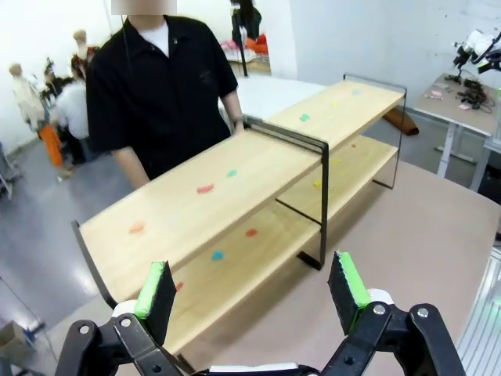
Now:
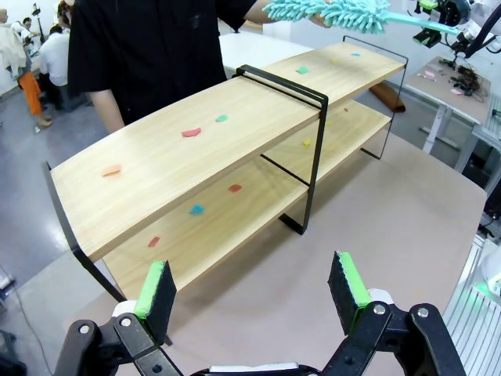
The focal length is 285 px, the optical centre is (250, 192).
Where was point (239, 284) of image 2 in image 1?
[262, 322]
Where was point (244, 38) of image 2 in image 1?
[254, 82]
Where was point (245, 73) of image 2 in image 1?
[252, 125]
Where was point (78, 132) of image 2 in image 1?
[101, 181]
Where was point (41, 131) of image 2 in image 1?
[64, 181]
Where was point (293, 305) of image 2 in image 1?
[314, 338]
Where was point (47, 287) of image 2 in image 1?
hidden
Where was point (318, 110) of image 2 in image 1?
[320, 156]
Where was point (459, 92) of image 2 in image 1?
[466, 107]
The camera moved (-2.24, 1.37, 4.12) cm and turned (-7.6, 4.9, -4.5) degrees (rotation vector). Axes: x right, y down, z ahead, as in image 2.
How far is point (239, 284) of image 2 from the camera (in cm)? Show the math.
In image 1: (262, 322)
Lens distortion: too large to triangulate
Depth ≈ 59.4 cm
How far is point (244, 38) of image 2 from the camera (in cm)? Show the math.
In image 1: (254, 82)
Lens distortion: too large to triangulate
Depth ≈ 176.7 cm
